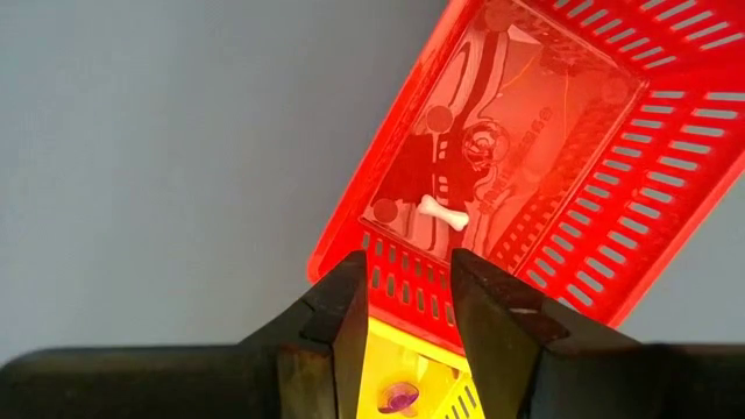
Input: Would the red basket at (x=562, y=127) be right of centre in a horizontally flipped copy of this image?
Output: no
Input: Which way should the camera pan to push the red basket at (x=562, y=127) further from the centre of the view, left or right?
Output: left
